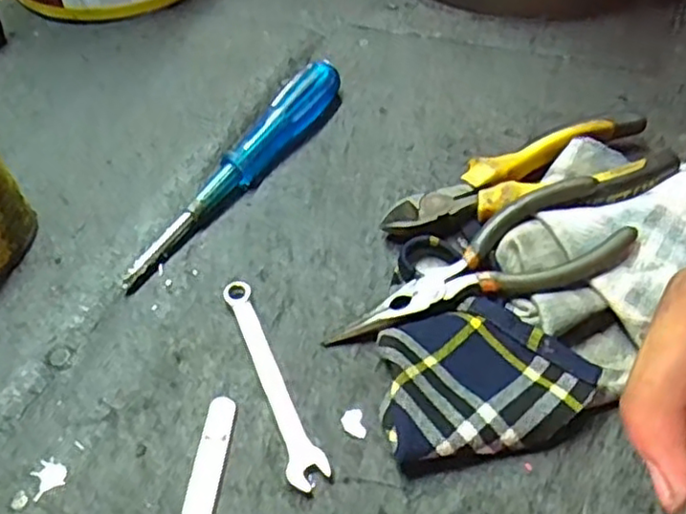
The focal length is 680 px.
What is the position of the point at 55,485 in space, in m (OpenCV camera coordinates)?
(-0.123, 0.098, 0.288)

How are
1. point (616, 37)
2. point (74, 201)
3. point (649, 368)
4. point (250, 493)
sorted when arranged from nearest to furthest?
1. point (649, 368)
2. point (250, 493)
3. point (74, 201)
4. point (616, 37)

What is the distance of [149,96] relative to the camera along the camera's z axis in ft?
1.535

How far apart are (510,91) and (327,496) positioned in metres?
0.276

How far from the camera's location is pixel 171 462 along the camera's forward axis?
294 millimetres

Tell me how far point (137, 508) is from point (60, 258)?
0.156m

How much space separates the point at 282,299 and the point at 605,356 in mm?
158

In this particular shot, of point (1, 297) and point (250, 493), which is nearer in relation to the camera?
point (250, 493)

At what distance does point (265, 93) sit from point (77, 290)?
0.190 metres

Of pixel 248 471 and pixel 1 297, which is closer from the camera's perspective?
pixel 248 471

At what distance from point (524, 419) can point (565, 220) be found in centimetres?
10.5

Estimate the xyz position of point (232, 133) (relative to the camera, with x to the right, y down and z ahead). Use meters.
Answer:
(-0.072, -0.080, 0.437)

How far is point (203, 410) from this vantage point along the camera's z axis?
0.309m

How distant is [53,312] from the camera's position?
1.146 ft

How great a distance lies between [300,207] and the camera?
0.391 m

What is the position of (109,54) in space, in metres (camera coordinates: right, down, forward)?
(-0.177, -0.154, 0.512)

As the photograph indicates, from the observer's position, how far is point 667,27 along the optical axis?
46.2cm

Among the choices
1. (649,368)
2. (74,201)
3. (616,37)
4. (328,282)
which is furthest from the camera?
(616,37)

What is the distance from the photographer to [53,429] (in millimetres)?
306

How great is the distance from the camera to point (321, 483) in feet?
0.931

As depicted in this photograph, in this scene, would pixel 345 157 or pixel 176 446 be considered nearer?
pixel 176 446

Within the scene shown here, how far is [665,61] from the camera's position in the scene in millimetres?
429

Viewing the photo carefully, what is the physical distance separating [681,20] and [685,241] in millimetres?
223
